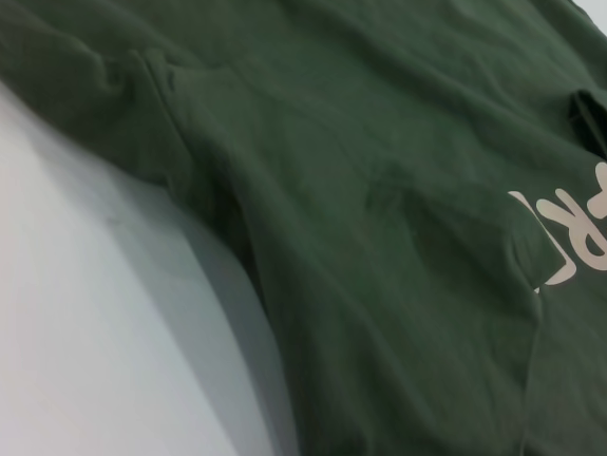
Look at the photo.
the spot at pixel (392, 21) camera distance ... 38 centimeters
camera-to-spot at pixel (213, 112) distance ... 26 centimeters
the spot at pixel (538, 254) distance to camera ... 27 centimeters
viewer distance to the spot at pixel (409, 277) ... 26 centimeters
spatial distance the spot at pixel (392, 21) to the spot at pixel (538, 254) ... 18 centimeters
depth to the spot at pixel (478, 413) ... 23 centimeters
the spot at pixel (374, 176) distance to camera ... 29 centimeters
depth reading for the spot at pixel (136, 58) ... 24 centimeters
